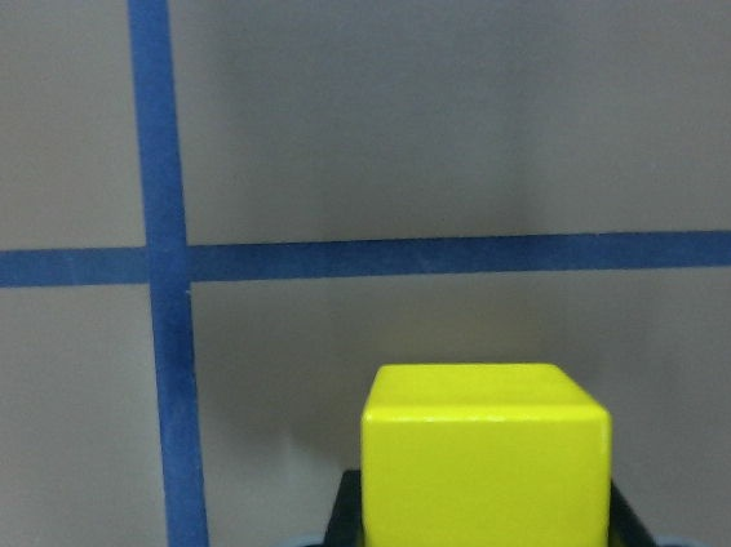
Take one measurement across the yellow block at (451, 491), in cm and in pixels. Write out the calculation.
True size ≈ 5.2 cm
Endpoints: (363, 491), (608, 491)
Size in the image = 608 - 363 = 245 px
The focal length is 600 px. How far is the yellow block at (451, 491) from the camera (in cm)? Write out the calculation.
Depth = focal length * true size / size in the image = 600 * 5.2 / 245 = 12.7 cm
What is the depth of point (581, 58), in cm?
16.8
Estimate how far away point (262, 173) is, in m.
0.167
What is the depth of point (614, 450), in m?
0.178
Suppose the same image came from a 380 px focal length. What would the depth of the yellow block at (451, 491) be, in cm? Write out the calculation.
Depth = focal length * true size / size in the image = 380 * 5.2 / 245 = 8.1 cm
